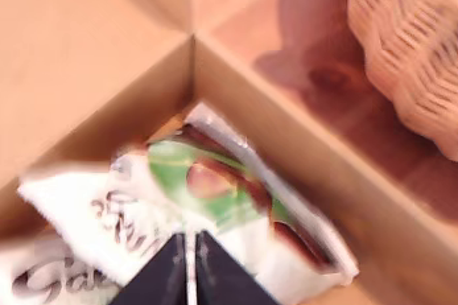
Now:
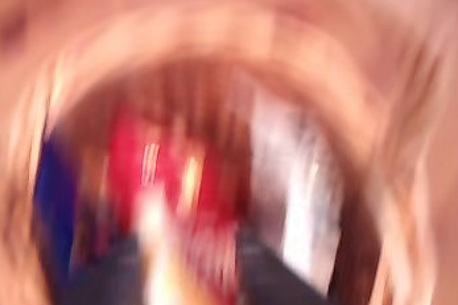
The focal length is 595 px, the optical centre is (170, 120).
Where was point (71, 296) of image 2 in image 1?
on the gripper
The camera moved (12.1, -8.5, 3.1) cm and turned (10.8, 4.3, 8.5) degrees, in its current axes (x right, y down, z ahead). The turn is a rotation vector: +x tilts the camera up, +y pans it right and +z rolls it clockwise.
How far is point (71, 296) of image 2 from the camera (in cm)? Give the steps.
In image 1: it moves with the camera, so can't triangulate
Estimated depth ≈ 10.1 cm
